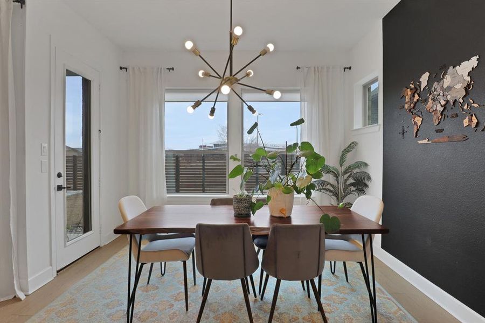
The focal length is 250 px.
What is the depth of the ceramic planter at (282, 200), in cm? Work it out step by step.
Endpoints: (280, 189), (280, 217)
Physical span ≈ 21.8 cm
Span in the image = 217 − 189 = 28 px
Distance = focal length × physical span ÷ span in the image = 250 × 21.8 ÷ 28 = 194.6 cm
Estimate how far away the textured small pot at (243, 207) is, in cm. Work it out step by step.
Endpoints: (241, 195), (241, 218)
Physical span ≈ 17.8 cm
Span in the image = 218 − 195 = 23 px
Distance = focal length × physical span ÷ span in the image = 250 × 17.8 ÷ 23 = 193.5 cm
